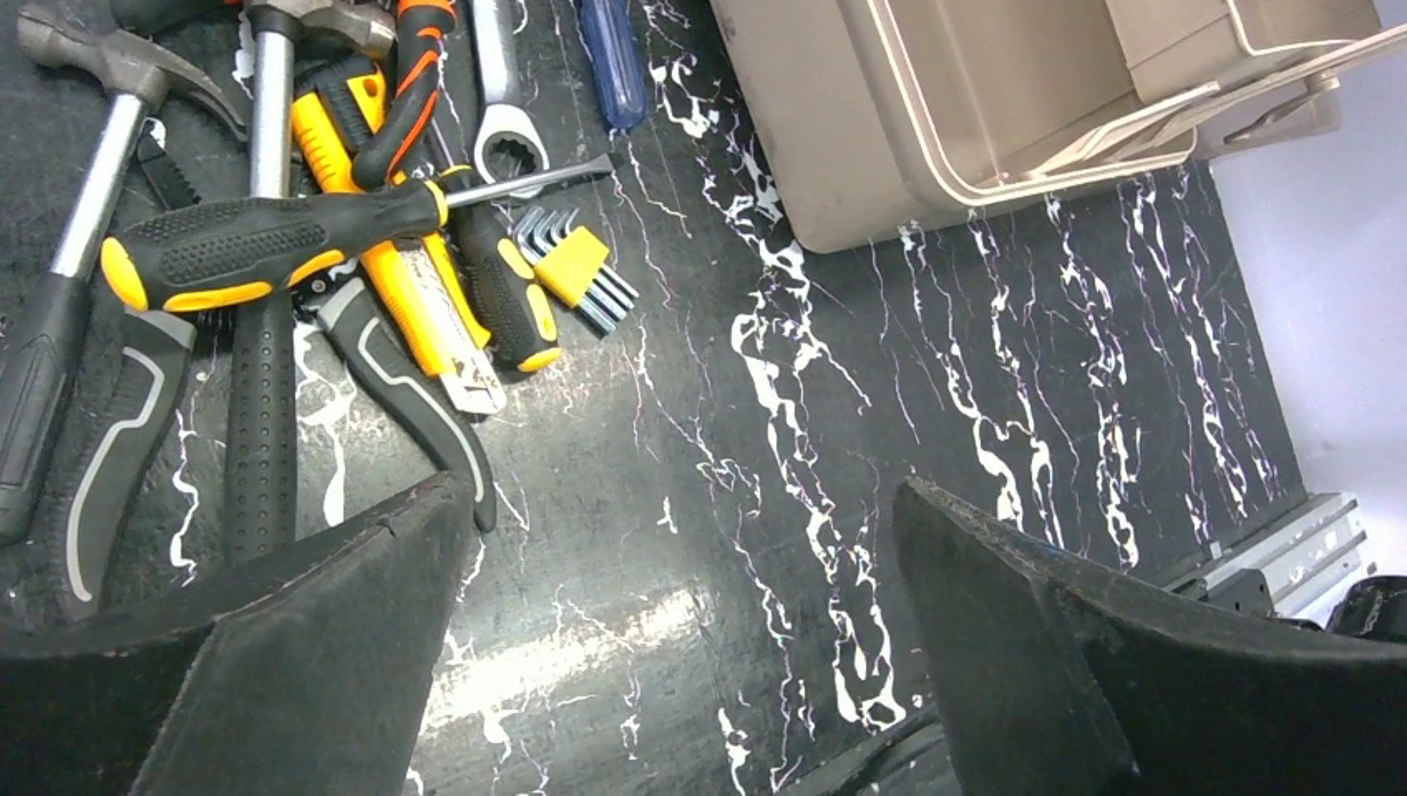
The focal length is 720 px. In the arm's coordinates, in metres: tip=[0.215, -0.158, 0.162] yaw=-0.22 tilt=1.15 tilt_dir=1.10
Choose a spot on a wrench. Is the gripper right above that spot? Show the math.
Wrench: at (500, 115)
Going straight down, the gripper lands at: (498, 519)
Offset right in the image ≈ -0.011 m
Offset up in the image ≈ 0.167 m
Image right, in the arm's axes = (cos(yaw), sin(yaw)) = (cos(-0.22), sin(-0.22)) = (0.976, -0.218)
Image up, in the arm's axes = (-sin(yaw), cos(yaw)) = (0.218, 0.976)
Move = offset right · image right + offset up · image up = -0.011 · (0.976, -0.218) + 0.167 · (0.218, 0.976) = (0.026, 0.165) m
Target = tip + move = (0.215, -0.158) + (0.026, 0.165) = (0.241, 0.007) m
Distance to move = √(0.026² + 0.165²) = 0.167 m
Lined up (within 0.02 m)? 0.167 ≥ 0.02, so no
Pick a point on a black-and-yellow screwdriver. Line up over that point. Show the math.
Black-and-yellow screwdriver: at (249, 246)
Going straight down, the gripper lands at: (498, 519)
Offset right in the image ≈ -0.088 m
Offset up in the image ≈ 0.075 m
Image right, in the arm's axes = (cos(yaw), sin(yaw)) = (cos(-0.22), sin(-0.22)) = (0.976, -0.218)
Image up, in the arm's axes = (-sin(yaw), cos(yaw)) = (0.218, 0.976)
Move = offset right · image right + offset up · image up = -0.088 · (0.976, -0.218) + 0.075 · (0.218, 0.976) = (-0.070, 0.092) m
Target = tip + move = (0.215, -0.158) + (-0.070, 0.092) = (0.145, -0.066) m
Distance to move = √((-0.070)² + 0.092²) = 0.116 m
Already lined up (within 0.02 m)? 0.116 ≥ 0.02, so no
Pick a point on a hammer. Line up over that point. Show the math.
Hammer: at (100, 150)
Going straight down, the gripper lands at: (498, 519)
Offset right in the image ≈ -0.136 m
Offset up in the image ≈ 0.113 m
Image right, in the arm's axes = (cos(yaw), sin(yaw)) = (cos(-0.22), sin(-0.22)) = (0.976, -0.218)
Image up, in the arm's axes = (-sin(yaw), cos(yaw)) = (0.218, 0.976)
Move = offset right · image right + offset up · image up = -0.136 · (0.976, -0.218) + 0.113 · (0.218, 0.976) = (-0.108, 0.140) m
Target = tip + move = (0.215, -0.158) + (-0.108, 0.140) = (0.107, -0.018) m
Distance to move = √((-0.108)² + 0.140²) = 0.177 m
Already lined up (within 0.02 m)? 0.177 ≥ 0.02, so no
